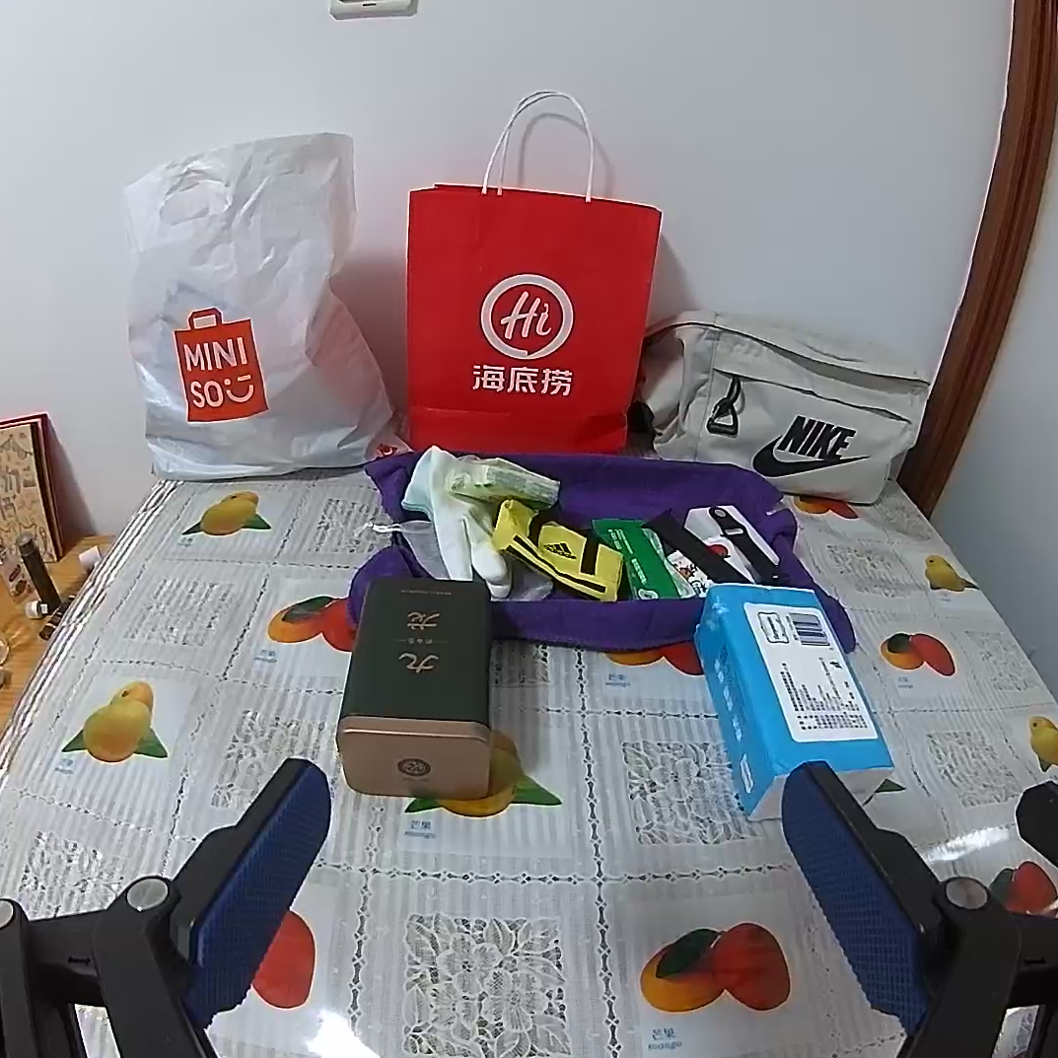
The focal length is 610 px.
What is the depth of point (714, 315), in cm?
54.6
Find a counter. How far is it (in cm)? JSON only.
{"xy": [487, 952], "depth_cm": 26.5}
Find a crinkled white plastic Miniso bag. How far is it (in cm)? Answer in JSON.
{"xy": [250, 330], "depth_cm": 41.6}
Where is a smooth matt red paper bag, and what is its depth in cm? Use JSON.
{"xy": [531, 311], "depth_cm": 51.4}
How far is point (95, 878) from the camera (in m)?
0.242
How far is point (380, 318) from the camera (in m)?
0.611
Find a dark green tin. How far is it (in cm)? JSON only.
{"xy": [418, 675], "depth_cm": 31.6}
